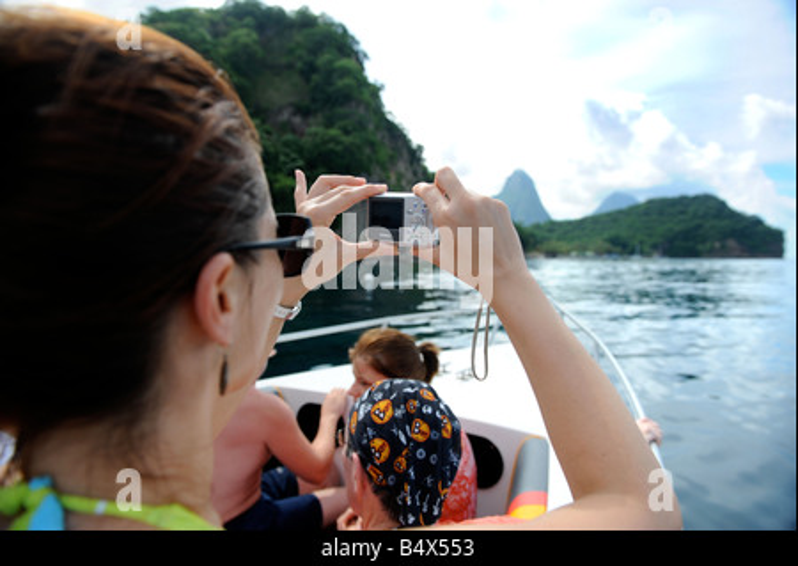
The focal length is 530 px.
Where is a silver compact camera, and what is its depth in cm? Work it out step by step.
Location: (394, 220)
Opposite edges: (348, 212), (435, 227)
Apparent size = √((435 − 348)² + (227 − 212)²) = 88 px
True size ≈ 10.5 cm
Depth = focal length × true size ÷ apparent size = 530 × 10.5 ÷ 88 = 63.2 cm
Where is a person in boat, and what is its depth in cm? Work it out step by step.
Location: (421, 368)
Opposite edges: (373, 329), (476, 515)
Apparent size = √((476 − 373)² + (515 − 329)²) = 213 px
True size ≈ 43.2 cm
Depth = focal length × true size ÷ apparent size = 530 × 43.2 ÷ 213 = 107.5 cm
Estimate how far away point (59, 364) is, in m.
0.37
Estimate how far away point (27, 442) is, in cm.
39.4
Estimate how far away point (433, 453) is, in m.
0.67
